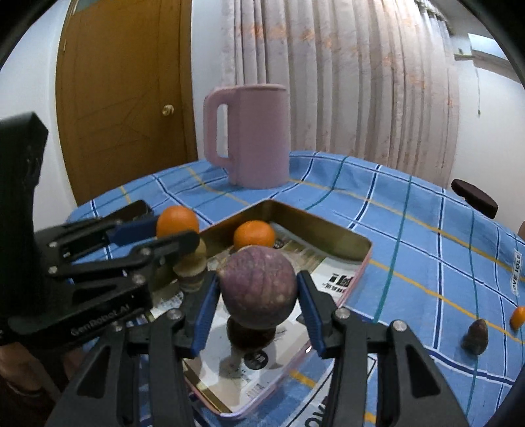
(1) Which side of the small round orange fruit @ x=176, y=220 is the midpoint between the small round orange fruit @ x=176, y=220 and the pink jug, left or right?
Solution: right
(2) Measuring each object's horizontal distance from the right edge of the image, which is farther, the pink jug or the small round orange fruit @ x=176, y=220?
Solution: the small round orange fruit
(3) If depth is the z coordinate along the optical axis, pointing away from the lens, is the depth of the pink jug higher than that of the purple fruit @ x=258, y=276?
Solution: yes
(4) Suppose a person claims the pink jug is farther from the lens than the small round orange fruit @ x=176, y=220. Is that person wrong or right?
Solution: right
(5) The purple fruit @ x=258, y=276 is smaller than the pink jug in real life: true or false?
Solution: true
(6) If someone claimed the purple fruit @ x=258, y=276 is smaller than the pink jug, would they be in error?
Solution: no
